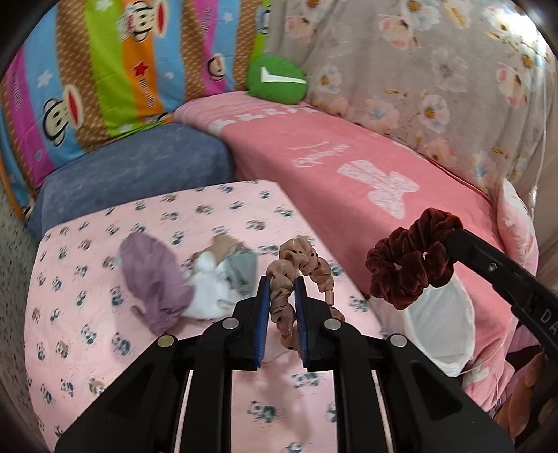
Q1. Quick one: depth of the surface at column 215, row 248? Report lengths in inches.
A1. It's roughly 12.9 inches from the lens.

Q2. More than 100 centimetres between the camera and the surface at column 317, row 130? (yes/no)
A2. No.

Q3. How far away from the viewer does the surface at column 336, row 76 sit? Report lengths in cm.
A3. Maybe 88.9 centimetres.

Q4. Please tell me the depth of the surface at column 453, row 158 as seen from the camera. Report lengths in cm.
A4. Somewhere near 72.6 centimetres.

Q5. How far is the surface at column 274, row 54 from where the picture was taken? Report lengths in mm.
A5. Roughly 956 millimetres.

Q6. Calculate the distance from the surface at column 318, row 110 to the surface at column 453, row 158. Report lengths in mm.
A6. Somewhere around 764 millimetres.

